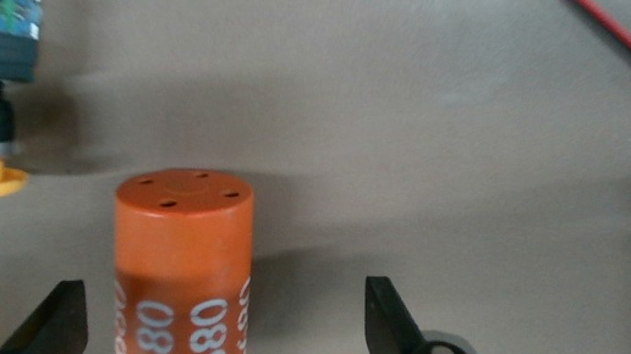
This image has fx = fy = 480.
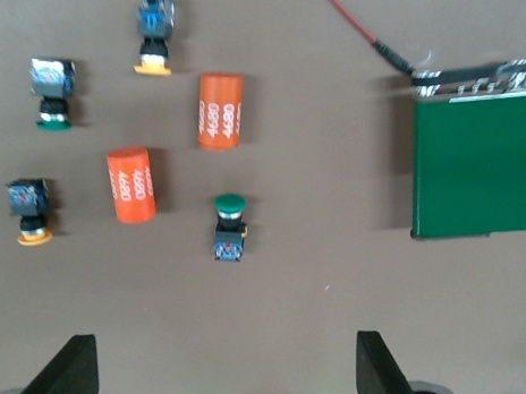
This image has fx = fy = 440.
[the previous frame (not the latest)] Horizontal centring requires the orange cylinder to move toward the right.
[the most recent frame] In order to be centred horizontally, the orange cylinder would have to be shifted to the right.
